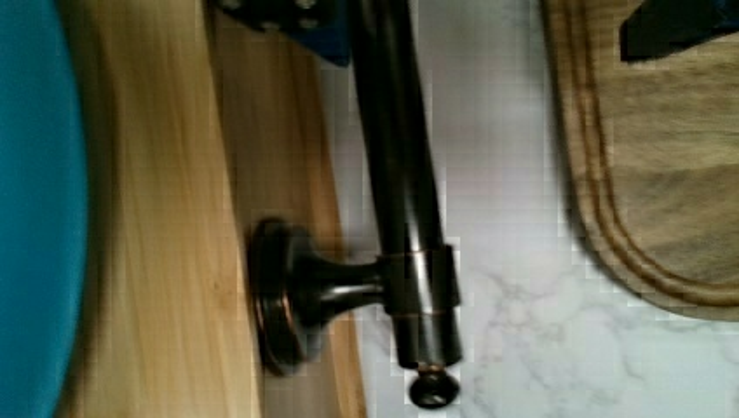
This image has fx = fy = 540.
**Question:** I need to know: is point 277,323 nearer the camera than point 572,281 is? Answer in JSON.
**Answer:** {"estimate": true}

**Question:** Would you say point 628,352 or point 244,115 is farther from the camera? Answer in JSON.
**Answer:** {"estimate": "point 628,352"}

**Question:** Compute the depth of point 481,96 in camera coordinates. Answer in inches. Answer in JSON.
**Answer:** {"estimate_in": 10}

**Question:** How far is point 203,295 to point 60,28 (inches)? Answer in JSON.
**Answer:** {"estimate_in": 3}

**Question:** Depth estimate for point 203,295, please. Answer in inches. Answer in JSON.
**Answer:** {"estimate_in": 5}

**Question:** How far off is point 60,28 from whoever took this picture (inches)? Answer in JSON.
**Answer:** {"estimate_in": 5}

